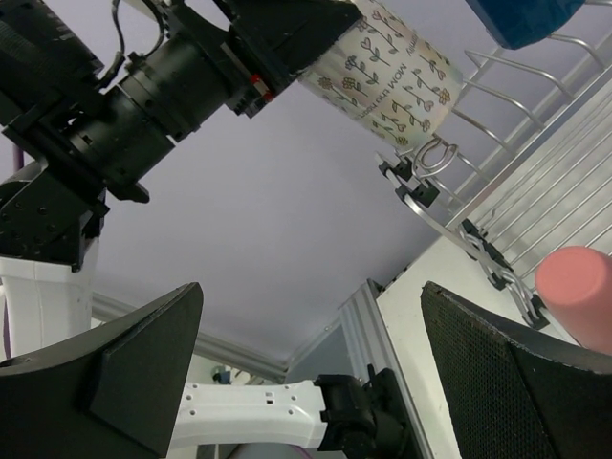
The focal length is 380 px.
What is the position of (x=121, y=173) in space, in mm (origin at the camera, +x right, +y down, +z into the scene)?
(-130, -42, 254)

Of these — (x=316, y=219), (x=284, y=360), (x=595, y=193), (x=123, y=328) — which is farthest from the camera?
(x=284, y=360)

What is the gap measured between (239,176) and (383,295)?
1.108 ft

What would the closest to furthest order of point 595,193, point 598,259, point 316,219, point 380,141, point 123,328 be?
point 123,328 → point 598,259 → point 595,193 → point 380,141 → point 316,219

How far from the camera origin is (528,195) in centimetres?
53.4

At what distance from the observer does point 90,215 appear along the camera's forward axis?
0.284 meters

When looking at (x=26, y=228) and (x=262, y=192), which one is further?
(x=262, y=192)

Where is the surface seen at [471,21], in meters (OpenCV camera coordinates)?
(0.217, -0.293, 0.509)

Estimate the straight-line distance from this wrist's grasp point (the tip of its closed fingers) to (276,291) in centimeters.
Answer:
60.3

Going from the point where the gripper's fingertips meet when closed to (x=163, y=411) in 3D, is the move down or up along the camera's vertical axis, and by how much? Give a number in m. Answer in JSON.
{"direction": "down", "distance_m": 0.034}

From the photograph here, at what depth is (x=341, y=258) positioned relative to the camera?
71.1 cm

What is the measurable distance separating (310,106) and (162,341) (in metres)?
0.495

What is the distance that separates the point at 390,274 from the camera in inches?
29.28

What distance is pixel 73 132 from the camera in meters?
0.236

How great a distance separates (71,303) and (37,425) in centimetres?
28.1

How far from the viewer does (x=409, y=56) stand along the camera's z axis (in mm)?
274

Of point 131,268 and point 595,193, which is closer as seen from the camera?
point 595,193

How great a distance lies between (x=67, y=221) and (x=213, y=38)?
6.16 inches

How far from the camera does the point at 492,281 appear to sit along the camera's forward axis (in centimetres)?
43.6

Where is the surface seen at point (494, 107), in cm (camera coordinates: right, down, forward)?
(28.1, -19.8, 57.9)

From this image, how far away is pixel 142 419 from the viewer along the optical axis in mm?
97

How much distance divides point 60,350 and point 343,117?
0.532 meters

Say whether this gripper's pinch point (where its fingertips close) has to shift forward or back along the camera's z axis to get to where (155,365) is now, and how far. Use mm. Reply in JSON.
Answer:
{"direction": "back", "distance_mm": 45}

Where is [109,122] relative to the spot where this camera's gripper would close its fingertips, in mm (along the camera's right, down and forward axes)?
(-130, -90, 90)

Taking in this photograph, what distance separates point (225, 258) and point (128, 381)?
605 mm

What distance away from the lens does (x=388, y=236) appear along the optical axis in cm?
69.4

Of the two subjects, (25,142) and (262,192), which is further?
(262,192)
